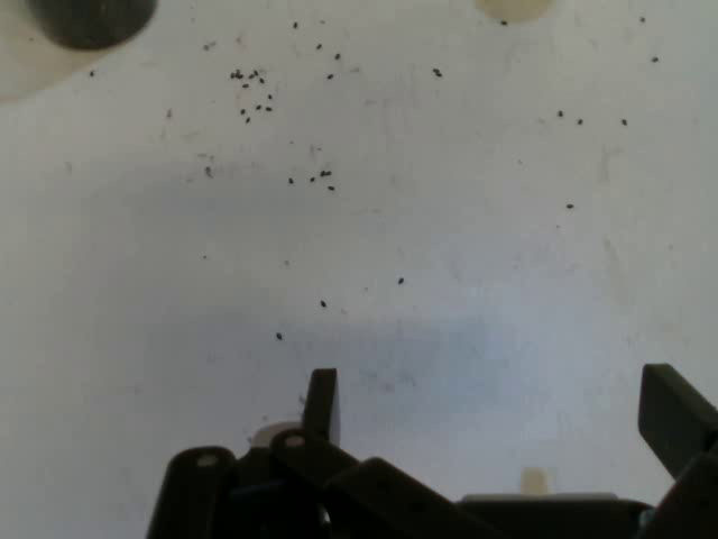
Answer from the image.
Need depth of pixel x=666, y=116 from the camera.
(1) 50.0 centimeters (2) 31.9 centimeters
(2) 31.9 centimeters

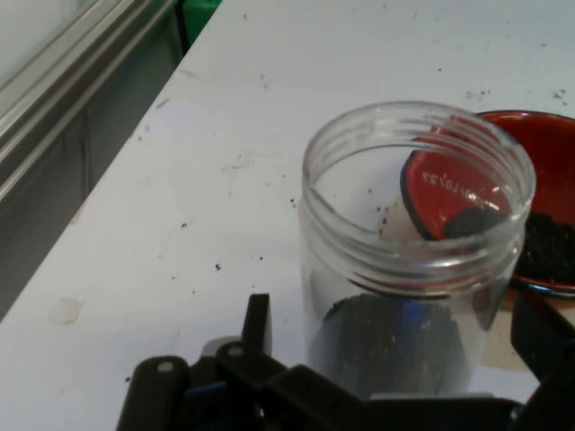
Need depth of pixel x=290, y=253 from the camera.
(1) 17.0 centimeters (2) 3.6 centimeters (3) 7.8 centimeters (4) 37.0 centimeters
(4) 37.0 centimeters

